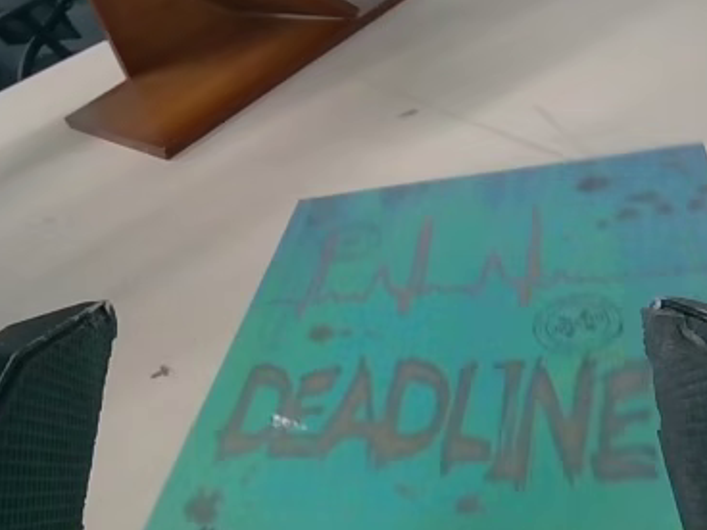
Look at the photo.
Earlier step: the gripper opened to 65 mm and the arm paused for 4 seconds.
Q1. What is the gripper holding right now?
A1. Nothing, its jaws are apart

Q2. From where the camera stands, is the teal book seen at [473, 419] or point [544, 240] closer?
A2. teal book seen at [473, 419]

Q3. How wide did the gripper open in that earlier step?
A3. The gripper opened to 65 mm.

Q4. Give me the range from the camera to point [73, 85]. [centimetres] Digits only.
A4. 69.2

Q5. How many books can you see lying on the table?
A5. There is one book on the table.

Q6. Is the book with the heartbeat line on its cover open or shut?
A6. It is shut, with its cover facing up.

